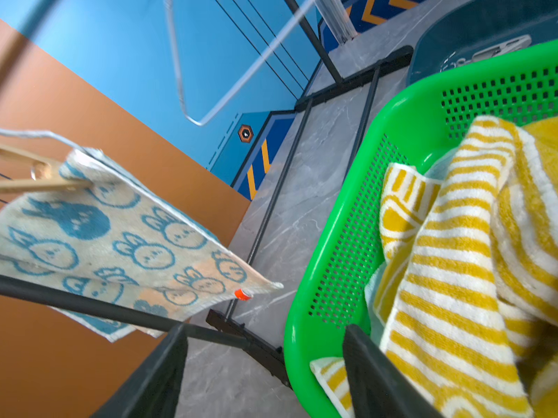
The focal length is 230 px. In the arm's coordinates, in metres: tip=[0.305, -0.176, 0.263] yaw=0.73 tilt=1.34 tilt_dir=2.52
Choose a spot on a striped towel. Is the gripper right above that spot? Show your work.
Striped towel: pixel (491, 302)
Going straight down, the gripper lands at: (444, 404)
Error right in the image ~ 0.074 m
Error up in the image ~ 0.029 m
Image right, in the arm's axes = (cos(yaw), sin(yaw)) = (cos(0.73), sin(0.73)) = (0.745, 0.667)
Image up, in the arm's axes = (-sin(yaw), cos(yaw)) = (-0.667, 0.745)
Move = error right * image right + error up * image up = 0.074 * (0.745, 0.667) + 0.029 * (-0.667, 0.745) = (0.036, 0.071) m
Target = tip + move = (0.305, -0.176) + (0.036, 0.071) = (0.341, -0.105) m
Length of the move = sqrt(0.036**2 + 0.071**2) = 0.080 m
Lined up (within 0.02 m)? 0.080 >= 0.02, so no
